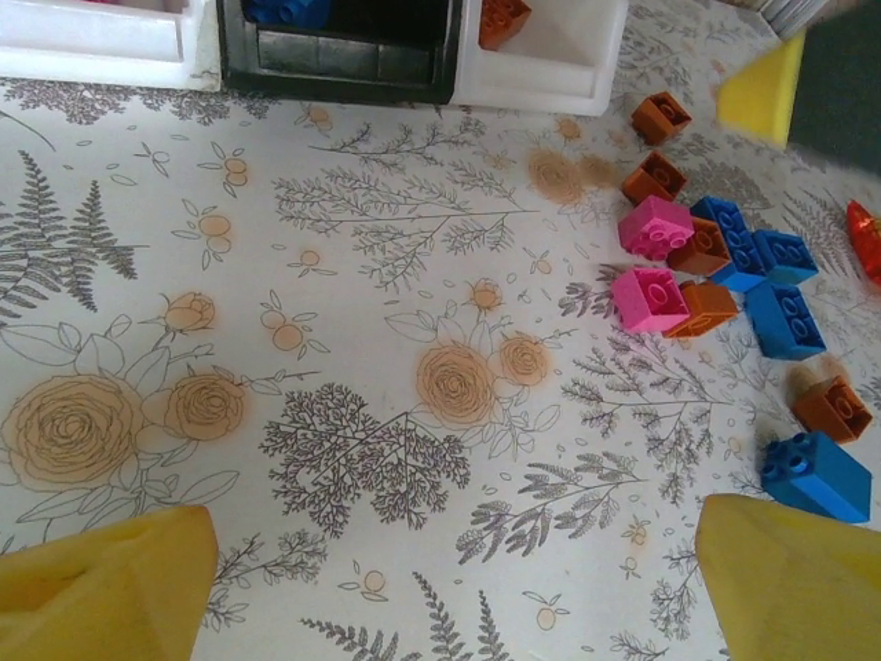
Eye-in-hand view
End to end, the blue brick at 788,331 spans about 55 mm.
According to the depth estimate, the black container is 267 mm from the camera.
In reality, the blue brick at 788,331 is 39 mm wide.
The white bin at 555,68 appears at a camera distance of 324 mm.
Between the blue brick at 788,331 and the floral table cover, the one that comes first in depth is the floral table cover.
